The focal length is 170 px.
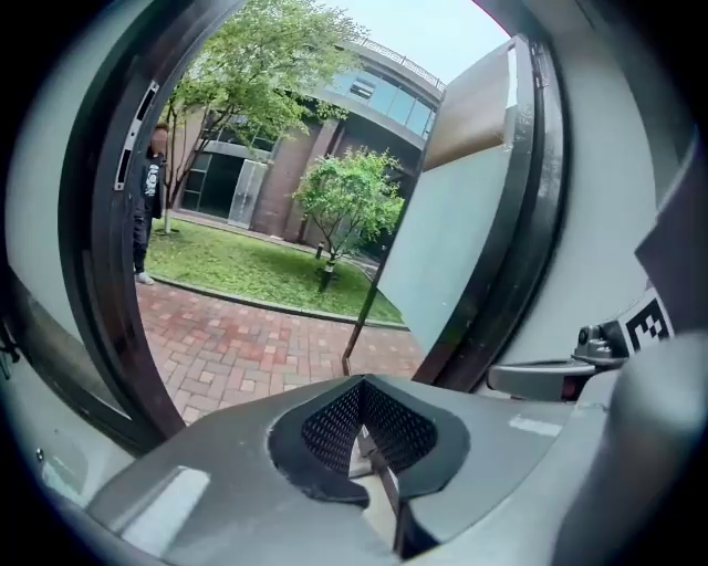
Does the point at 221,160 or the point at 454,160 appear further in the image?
the point at 221,160

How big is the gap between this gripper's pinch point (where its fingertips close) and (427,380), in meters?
0.517

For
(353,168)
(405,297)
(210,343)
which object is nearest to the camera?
(405,297)

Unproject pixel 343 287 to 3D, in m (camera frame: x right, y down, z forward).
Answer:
(-0.259, 0.075, 3.150)

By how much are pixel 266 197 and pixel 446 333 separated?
266.78 inches

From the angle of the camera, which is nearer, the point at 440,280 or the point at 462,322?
the point at 462,322

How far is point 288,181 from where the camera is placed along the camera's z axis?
17.005ft

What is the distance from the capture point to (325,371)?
1.243m

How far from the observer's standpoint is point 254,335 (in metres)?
1.298

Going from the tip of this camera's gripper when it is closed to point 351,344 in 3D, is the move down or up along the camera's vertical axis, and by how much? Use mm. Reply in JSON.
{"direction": "down", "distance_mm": 413}

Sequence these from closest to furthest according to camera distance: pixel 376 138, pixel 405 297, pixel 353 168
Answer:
1. pixel 405 297
2. pixel 353 168
3. pixel 376 138

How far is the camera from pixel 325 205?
262.2cm

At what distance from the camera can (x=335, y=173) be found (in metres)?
2.704

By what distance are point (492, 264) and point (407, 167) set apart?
706.6cm

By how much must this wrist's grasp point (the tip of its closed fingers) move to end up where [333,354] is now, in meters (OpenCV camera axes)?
(-0.227, 0.601, 1.361)

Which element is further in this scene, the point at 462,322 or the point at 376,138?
the point at 376,138

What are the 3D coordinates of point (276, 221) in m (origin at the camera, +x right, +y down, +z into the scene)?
(-2.969, -2.294, 5.544)

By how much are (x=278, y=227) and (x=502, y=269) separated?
6536 mm

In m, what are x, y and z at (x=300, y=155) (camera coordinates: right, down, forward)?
(-2.029, -4.619, 4.917)

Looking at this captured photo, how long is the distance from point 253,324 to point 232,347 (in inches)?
14.32

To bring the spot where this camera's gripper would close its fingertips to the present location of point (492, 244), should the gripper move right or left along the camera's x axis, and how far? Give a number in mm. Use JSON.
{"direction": "right", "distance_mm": 377}

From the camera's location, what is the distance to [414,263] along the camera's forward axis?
29.90 inches

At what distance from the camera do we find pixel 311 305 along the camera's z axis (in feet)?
6.942

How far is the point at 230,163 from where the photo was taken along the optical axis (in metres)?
4.362

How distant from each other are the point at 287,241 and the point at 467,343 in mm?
6109

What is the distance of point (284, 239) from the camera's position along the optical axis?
570.8 cm

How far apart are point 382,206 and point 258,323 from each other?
2738mm
